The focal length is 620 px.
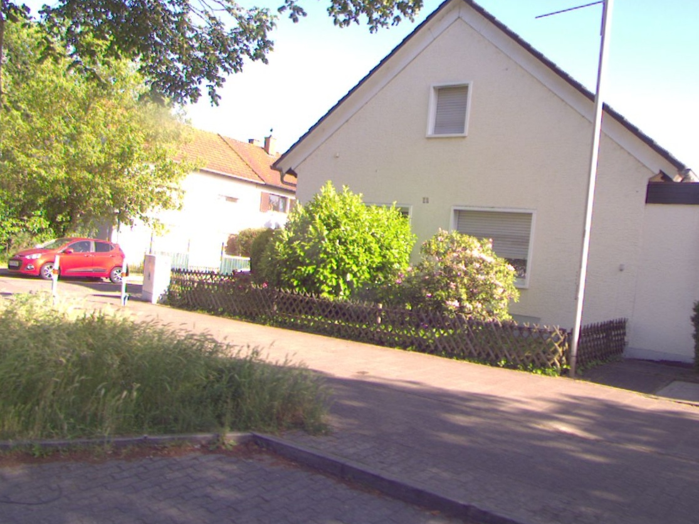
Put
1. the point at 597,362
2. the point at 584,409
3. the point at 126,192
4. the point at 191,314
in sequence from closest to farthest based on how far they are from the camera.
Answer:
the point at 584,409, the point at 597,362, the point at 191,314, the point at 126,192

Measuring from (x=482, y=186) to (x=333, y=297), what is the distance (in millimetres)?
3800

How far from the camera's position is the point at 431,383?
24.7 feet

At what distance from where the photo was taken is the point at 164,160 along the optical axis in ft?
92.2

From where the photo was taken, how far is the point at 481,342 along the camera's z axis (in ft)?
31.9

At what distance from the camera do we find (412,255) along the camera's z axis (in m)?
13.6

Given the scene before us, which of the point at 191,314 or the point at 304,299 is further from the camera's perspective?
the point at 191,314

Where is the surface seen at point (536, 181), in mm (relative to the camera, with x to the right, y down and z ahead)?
(3687, -1529, 11909)

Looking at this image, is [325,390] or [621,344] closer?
[325,390]

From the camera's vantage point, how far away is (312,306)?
12.0m

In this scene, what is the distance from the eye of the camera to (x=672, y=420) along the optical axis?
20.8 ft

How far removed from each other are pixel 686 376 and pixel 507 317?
3.03 meters

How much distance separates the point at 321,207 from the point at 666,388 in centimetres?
725

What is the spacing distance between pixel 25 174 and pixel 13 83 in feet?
11.0

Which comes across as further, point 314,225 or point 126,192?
point 126,192

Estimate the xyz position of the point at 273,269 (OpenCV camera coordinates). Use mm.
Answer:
(-1451, 148, 12340)

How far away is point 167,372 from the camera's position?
555cm

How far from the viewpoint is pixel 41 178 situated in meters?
25.0

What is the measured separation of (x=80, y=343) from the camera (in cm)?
569

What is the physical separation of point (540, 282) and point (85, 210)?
20972 millimetres

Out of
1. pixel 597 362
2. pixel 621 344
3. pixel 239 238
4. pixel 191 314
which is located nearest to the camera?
pixel 597 362

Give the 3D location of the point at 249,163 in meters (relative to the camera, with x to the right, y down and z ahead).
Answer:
(-6.18, -5.95, 40.82)

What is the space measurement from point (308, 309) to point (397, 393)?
198 inches
